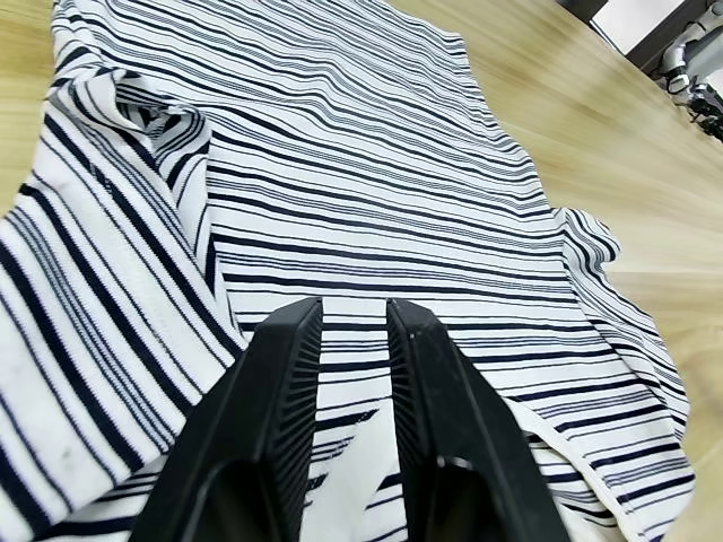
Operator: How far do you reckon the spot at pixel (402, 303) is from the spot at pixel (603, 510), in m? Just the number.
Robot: 0.158
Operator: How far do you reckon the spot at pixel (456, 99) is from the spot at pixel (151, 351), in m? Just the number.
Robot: 0.316
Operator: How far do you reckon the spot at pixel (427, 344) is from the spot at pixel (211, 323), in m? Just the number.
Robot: 0.077
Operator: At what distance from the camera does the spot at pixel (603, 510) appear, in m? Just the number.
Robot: 0.158
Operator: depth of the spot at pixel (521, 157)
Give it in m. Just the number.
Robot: 0.301
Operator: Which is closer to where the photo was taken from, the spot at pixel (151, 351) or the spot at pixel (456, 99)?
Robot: spot at pixel (151, 351)
